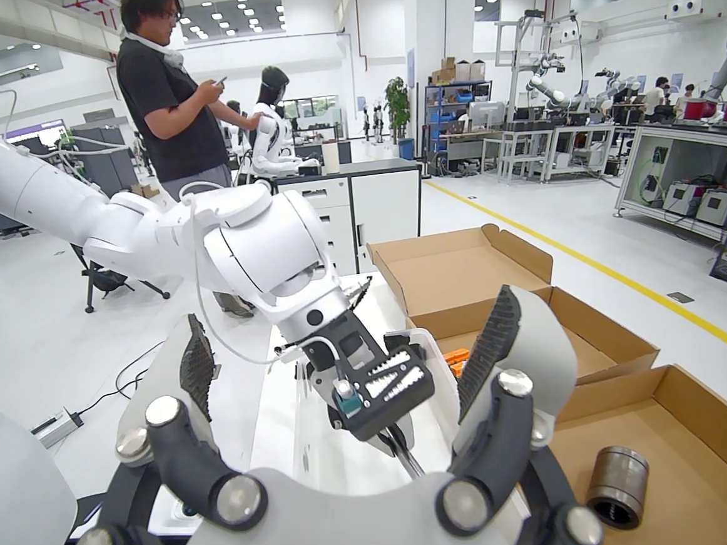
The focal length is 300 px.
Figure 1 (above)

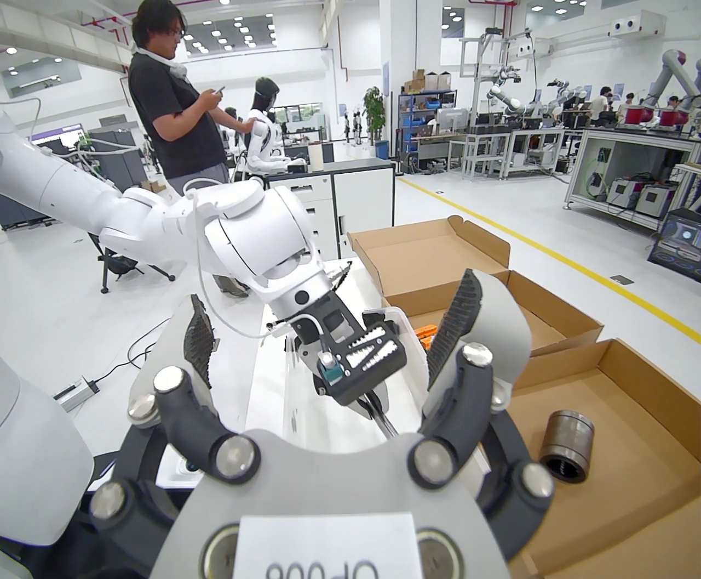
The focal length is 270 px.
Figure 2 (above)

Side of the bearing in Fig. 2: right.
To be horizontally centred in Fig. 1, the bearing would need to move left.
